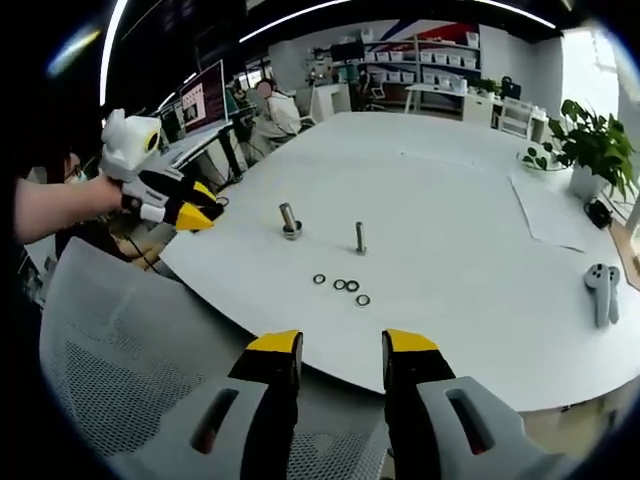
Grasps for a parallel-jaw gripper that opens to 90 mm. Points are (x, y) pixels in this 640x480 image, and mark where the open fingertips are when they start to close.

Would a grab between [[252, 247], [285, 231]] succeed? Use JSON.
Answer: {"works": false, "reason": "misses"}

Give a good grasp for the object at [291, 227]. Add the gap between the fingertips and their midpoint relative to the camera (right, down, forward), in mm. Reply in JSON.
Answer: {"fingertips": [[278, 229], [299, 210]], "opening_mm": 57, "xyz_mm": [-76, -35, 369]}

